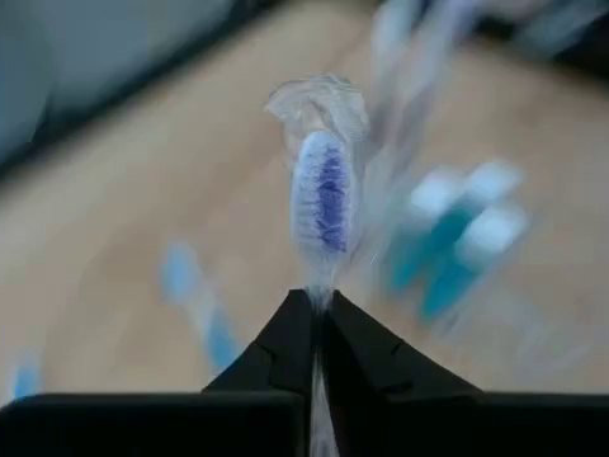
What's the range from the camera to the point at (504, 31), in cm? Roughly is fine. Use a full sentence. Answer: In camera coordinates, the point at (504, 31) has a depth of 52 cm.
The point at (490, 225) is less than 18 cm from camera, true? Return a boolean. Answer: false
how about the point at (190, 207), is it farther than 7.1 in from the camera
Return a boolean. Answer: true
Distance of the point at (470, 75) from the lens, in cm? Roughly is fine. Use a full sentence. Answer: From the viewpoint of this photo, the point at (470, 75) is 48 cm away.
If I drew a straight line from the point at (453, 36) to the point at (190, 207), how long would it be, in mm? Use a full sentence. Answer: The direct distance between the point at (453, 36) and the point at (190, 207) works out to 403 mm.
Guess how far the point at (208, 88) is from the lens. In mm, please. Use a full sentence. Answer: The depth of the point at (208, 88) is 431 mm.
